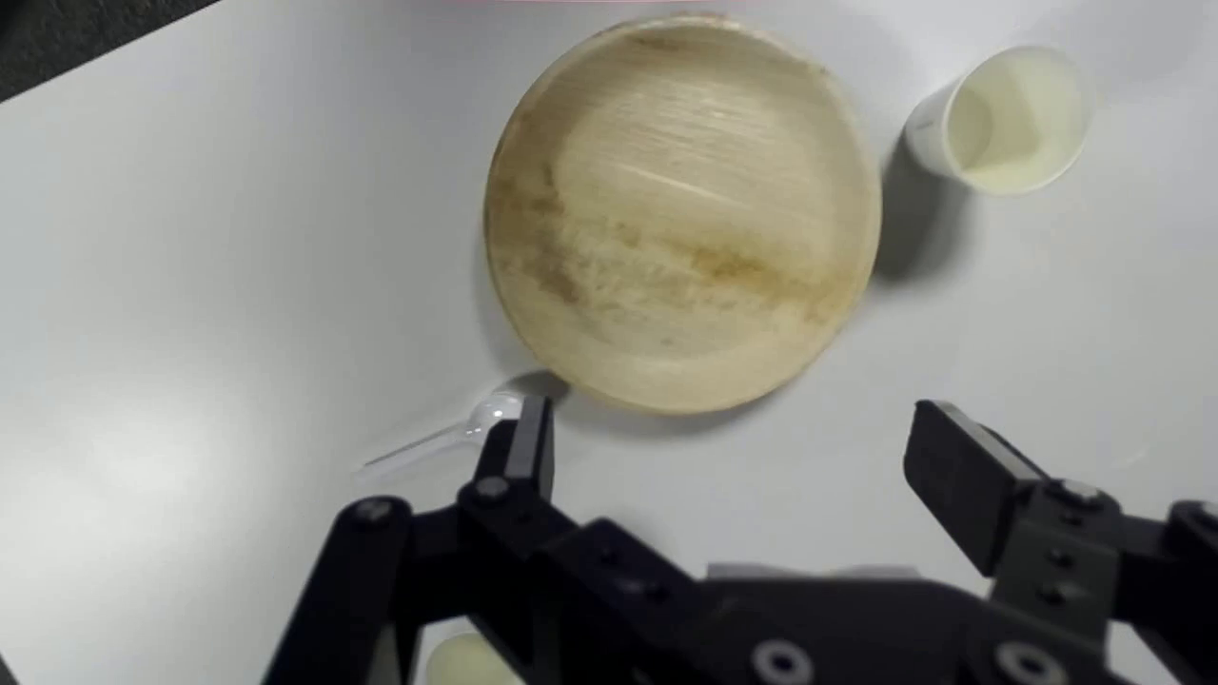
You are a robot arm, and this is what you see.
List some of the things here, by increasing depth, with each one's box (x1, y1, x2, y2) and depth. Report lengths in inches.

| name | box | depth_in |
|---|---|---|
| white plastic cup | [905, 46, 1094, 195] | 16.1 |
| round wooden plate | [484, 15, 881, 414] | 17.3 |
| clear plastic spoon | [355, 390, 524, 484] | 19.9 |

